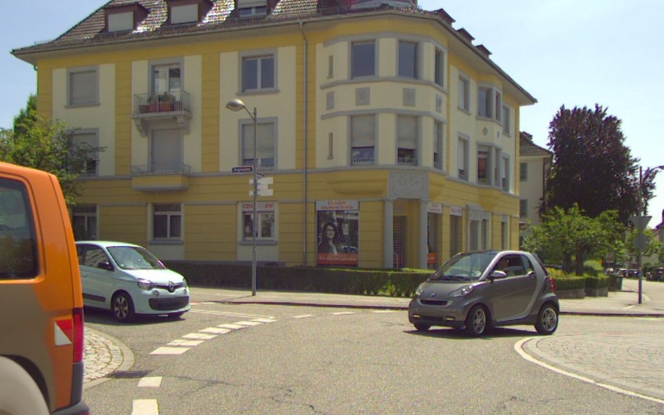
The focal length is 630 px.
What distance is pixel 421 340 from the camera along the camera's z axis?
33.7ft

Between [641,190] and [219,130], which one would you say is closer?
[219,130]

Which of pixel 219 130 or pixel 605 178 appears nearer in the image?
pixel 219 130

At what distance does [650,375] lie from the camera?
7.67m

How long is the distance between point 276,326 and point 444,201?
21037mm

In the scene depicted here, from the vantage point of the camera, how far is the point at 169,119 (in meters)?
29.4

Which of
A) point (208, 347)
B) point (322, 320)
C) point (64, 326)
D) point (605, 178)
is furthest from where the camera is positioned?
point (605, 178)

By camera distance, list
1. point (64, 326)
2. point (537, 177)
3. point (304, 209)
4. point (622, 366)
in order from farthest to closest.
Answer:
1. point (537, 177)
2. point (304, 209)
3. point (622, 366)
4. point (64, 326)

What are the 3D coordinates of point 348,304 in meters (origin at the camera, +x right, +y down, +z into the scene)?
(0.41, 2.49, 16.94)

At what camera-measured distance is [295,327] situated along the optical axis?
11466 millimetres

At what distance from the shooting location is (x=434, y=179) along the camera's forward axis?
28.7 meters

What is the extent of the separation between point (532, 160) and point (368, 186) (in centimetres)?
3156

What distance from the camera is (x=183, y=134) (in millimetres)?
29186

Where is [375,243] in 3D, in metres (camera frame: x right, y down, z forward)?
(1.77, 1.49, 27.14)

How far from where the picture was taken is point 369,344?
9.66 meters

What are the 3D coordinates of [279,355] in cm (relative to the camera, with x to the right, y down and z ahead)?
(-71, 194, 844)

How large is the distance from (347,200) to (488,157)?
11865 mm

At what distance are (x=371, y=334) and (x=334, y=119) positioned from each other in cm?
1746

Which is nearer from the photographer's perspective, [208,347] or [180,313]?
[208,347]

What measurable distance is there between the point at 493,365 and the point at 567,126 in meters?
48.2

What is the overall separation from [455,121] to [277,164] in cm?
1021

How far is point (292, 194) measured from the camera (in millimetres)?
28049

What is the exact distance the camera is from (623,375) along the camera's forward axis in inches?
297
